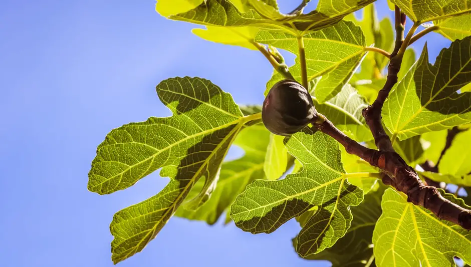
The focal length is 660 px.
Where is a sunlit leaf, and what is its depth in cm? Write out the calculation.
Pixel: (168, 152)
Endpoints: (112, 259), (219, 89)
Apparent span = √((219 - 112)² + (259 - 89)²) = 201 px
Actual span ≈ 16.5 cm
Depth = focal length · actual span / apparent span = 660 · 16.5 / 201 = 54.2 cm
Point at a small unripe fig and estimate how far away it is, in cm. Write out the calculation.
Pixel: (287, 108)
Endpoints: (272, 132), (301, 85)
Apparent span = √((301 - 272)² + (132 - 85)²) = 55 px
Actual span ≈ 4.0 cm
Depth = focal length · actual span / apparent span = 660 · 4.0 / 55 = 48.0 cm
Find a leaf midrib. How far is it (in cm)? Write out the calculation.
Pixel: (165, 149)
Endpoints: (94, 186), (241, 117)
Apparent span = √((241 - 94)² + (186 - 117)²) = 162 px
Actual span ≈ 13.6 cm
Depth = focal length · actual span / apparent span = 660 · 13.6 / 162 = 55.4 cm
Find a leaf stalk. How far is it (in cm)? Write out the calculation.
Pixel: (302, 61)
Endpoints: (300, 36), (305, 88)
Apparent span = √((305 - 300)² + (88 - 36)²) = 52 px
Actual span ≈ 4.2 cm
Depth = focal length · actual span / apparent span = 660 · 4.2 / 52 = 53.3 cm
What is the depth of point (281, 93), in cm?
47.5
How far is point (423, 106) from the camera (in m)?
0.508
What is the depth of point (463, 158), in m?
0.659
